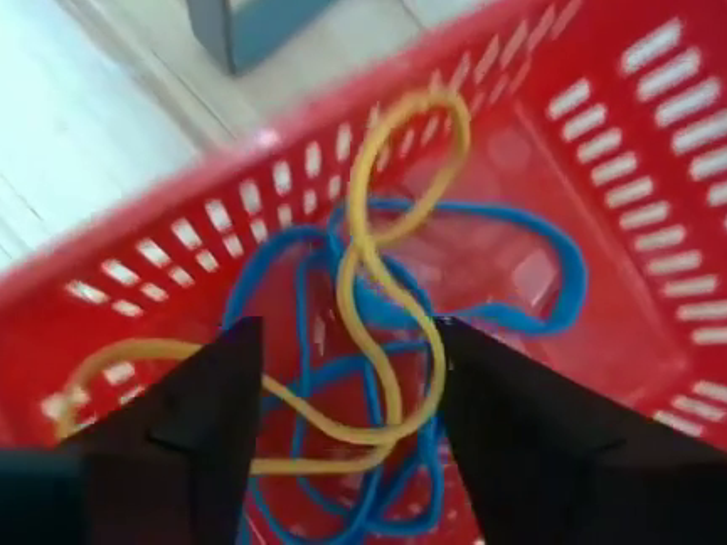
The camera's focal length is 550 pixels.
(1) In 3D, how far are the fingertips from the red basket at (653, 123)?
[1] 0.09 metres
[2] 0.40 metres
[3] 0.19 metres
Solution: [1] 0.09 metres
